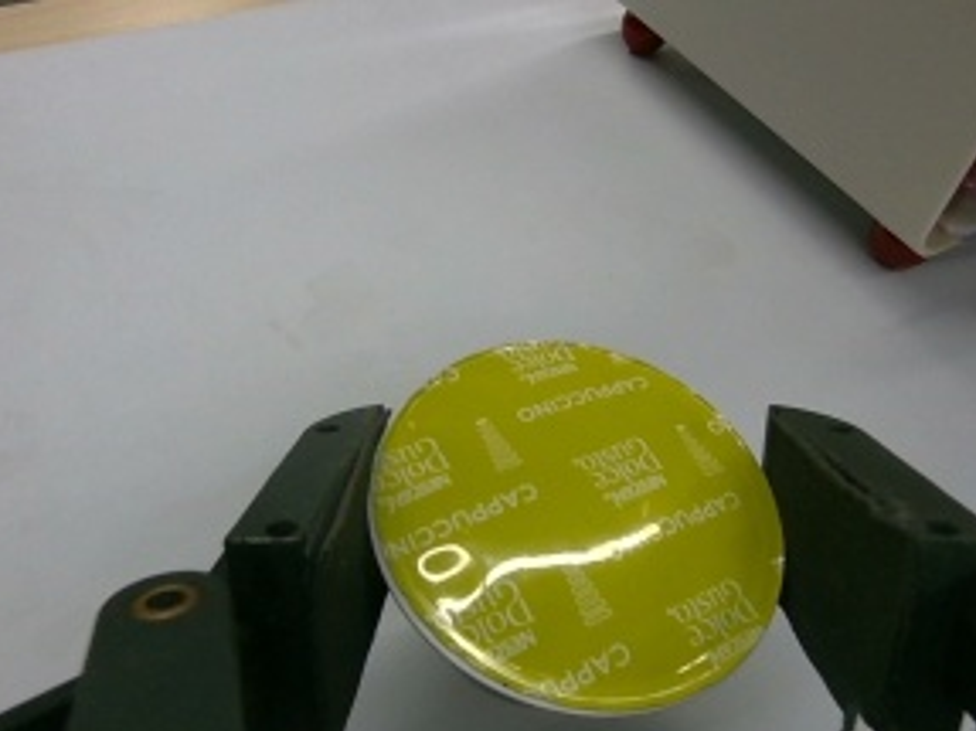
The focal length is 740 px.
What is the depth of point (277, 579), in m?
0.07
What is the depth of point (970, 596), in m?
0.07
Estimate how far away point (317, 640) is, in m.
0.07
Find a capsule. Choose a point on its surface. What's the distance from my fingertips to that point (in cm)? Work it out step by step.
Where the fingertips would meet: pixel (580, 457), depth: about 11.4 cm
Capsule: pixel (579, 525), depth: about 8.8 cm
Ahead = object depth - fingertip depth = 8.8 - 11.4 = -2.6 cm
Right of the fingertips: about -0.2 cm
Down from the fingertips: about 0.6 cm
Distance = sqrt(ahead^2 + right^2 + down^2) = sqrt((-2.6)^2 + (-0.2)^2 + 0.6^2) = 2.7 cm
